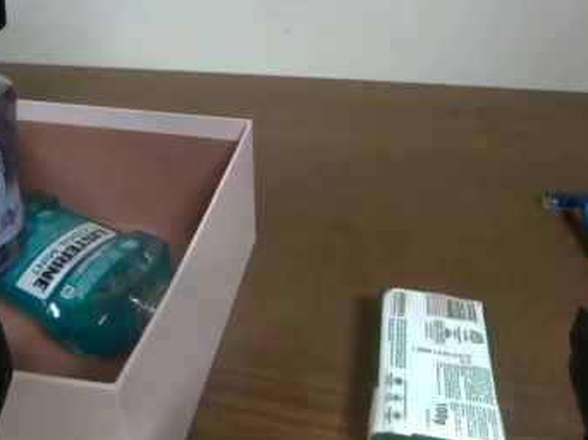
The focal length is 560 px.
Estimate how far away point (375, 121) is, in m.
0.54
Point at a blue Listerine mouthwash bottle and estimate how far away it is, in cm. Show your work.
Position in the image: (86, 279)
Edge pixels: (56, 338), (103, 225)
Apparent size = √((103 - 56)² + (338 - 225)²) = 122 px
True size ≈ 7.1 cm
Distance = focal length · true size / apparent size = 560 · 7.1 / 122 = 32.6 cm
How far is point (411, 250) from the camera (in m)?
0.38
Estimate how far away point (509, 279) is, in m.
0.35
